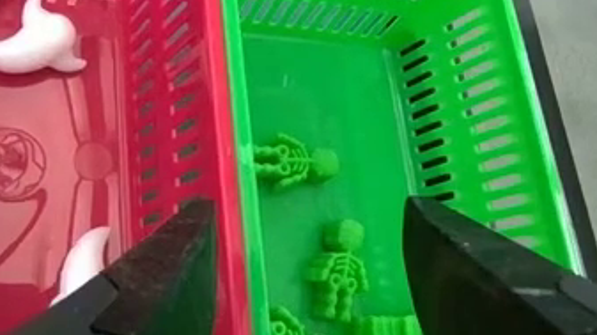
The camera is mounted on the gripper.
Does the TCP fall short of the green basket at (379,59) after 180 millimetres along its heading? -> No
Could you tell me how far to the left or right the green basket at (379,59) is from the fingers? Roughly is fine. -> Right: 0.04 metres
